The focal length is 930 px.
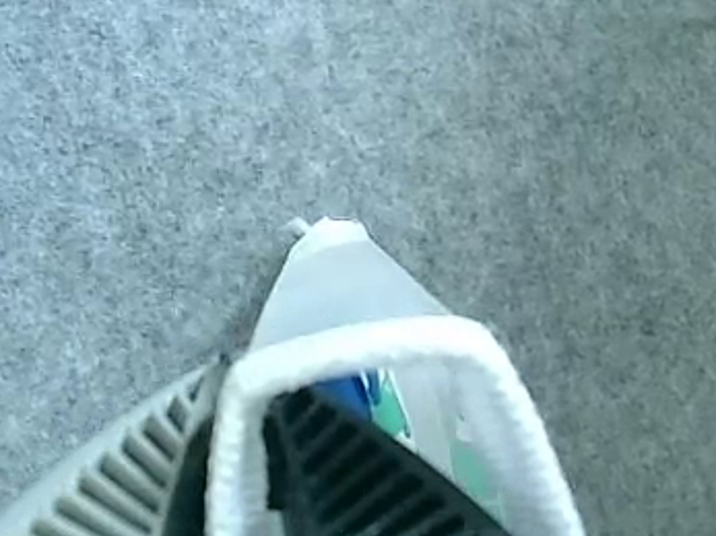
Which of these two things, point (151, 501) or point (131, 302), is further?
point (131, 302)

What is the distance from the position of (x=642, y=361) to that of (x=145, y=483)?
0.25 meters

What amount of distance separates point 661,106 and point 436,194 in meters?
0.10

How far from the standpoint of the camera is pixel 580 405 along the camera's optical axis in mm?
311

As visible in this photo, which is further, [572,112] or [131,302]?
[572,112]

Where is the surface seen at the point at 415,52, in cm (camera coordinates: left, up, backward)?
(-1.9, 7.2, -31.3)

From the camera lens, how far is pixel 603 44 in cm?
33.7

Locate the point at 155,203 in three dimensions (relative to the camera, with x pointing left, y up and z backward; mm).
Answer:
(61, 20, -278)

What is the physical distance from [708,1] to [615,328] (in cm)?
13.2

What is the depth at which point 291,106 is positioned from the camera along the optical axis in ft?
0.97

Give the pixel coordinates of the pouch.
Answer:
(343,285)

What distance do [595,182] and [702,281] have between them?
5.3cm

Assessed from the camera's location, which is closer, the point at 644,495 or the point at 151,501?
the point at 151,501

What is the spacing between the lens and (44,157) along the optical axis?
27.1 centimetres

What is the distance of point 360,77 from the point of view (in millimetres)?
306

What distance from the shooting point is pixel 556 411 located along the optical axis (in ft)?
1.01

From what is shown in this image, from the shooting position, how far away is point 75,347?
26.4 centimetres

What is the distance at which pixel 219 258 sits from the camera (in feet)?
0.92
